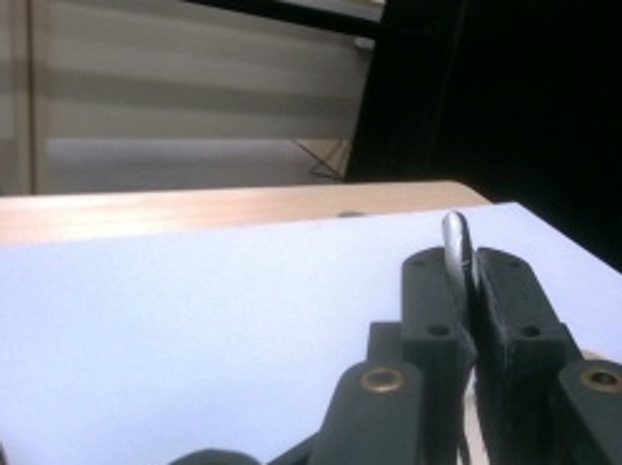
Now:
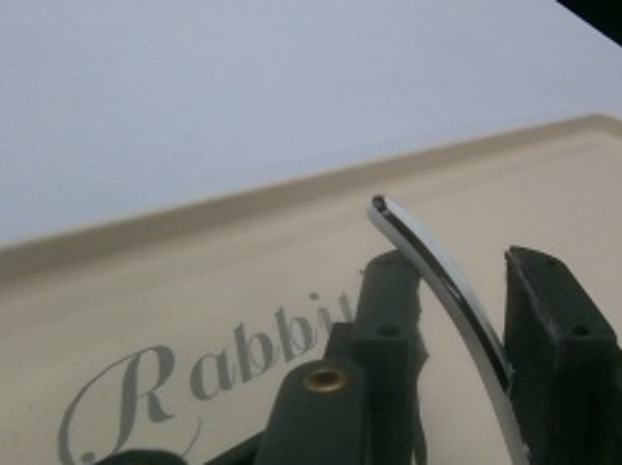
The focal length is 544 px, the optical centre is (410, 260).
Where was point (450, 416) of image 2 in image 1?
out of view
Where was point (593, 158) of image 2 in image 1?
hidden
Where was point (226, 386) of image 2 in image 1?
out of view
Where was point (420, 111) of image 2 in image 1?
hidden
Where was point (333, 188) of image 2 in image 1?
hidden
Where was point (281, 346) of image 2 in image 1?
out of view
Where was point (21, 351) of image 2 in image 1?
out of view
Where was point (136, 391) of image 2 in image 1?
out of view
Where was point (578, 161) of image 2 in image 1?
hidden
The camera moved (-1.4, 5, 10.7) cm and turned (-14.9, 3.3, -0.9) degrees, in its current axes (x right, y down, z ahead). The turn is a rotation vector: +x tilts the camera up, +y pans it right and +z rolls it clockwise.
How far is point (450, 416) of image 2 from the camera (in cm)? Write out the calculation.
Match in image 1: out of view, so can't triangulate
Depth ≈ 16.0 cm
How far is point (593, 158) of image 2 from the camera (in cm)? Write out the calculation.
Match in image 1: hidden, so can't triangulate
Depth ≈ 32.0 cm
